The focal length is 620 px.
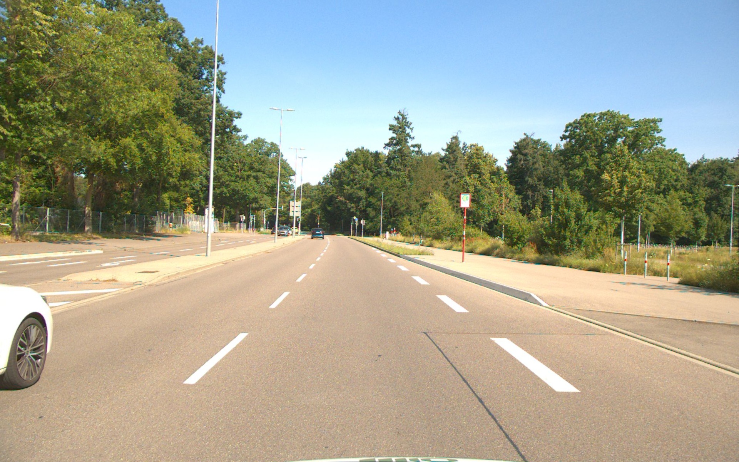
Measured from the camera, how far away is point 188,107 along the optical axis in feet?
182

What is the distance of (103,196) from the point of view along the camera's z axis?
60.2 meters

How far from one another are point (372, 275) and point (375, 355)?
13.5 meters

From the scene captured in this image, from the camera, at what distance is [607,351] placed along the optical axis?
8.36 metres

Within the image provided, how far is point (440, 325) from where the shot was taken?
10363 mm

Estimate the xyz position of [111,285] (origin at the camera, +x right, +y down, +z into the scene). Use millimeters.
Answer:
(-6747, 1416, 15842)

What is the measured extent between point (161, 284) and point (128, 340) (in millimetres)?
8457

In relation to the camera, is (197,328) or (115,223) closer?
(197,328)

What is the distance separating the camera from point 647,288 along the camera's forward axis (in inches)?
714

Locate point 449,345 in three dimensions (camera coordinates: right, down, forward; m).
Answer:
(1.01, 1.53, 8.45)

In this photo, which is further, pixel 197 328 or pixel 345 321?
pixel 345 321

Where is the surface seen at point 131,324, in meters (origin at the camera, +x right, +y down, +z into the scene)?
(-3.87, 1.47, 9.88)

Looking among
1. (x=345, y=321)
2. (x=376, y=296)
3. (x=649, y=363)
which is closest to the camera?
(x=649, y=363)

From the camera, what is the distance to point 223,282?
57.9 ft

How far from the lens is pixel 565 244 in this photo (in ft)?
116

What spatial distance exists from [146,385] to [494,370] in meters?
3.71

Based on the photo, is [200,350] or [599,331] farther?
[599,331]

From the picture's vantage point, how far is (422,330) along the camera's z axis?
9.78 metres

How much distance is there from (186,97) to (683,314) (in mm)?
50593

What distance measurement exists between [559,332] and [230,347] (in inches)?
202

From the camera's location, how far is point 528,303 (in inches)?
548

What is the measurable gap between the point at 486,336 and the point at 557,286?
8.51 metres

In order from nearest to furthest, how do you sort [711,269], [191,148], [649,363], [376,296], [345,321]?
[649,363]
[345,321]
[376,296]
[711,269]
[191,148]
